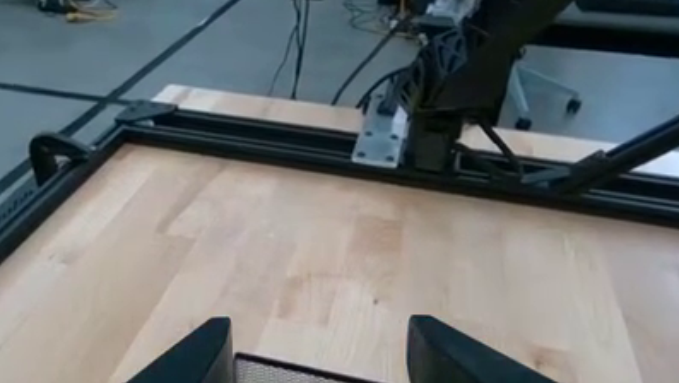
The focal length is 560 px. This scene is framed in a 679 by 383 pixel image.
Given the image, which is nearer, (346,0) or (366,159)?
(366,159)

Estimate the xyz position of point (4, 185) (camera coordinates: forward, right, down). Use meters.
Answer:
(2.062, -1.339, -0.030)

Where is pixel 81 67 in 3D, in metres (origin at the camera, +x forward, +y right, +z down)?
(3.091, -1.492, -0.721)

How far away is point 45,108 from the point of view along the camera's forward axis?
8.661 feet

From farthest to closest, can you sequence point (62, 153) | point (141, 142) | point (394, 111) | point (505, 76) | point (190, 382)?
point (394, 111) → point (141, 142) → point (62, 153) → point (505, 76) → point (190, 382)

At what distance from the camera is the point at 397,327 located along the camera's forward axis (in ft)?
1.48

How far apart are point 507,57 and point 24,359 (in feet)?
1.53

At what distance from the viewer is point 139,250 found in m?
0.50

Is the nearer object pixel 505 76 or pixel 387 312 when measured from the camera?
pixel 387 312

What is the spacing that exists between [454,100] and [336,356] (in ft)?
0.93

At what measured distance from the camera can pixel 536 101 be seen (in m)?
2.97

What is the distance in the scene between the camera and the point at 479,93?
1.825 ft

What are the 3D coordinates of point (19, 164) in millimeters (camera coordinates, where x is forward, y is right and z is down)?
(2191, -1348, -118)

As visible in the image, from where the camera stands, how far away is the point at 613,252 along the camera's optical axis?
0.56 meters

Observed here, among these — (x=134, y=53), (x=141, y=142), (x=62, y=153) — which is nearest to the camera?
(x=62, y=153)

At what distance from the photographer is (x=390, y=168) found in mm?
624

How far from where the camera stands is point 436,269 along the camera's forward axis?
0.52m

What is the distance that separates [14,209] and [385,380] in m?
0.39

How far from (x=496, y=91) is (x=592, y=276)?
0.19m

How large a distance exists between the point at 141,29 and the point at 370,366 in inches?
146.94

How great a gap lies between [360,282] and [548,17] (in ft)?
0.84

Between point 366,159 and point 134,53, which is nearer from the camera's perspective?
point 366,159

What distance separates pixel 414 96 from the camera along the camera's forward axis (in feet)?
1.98
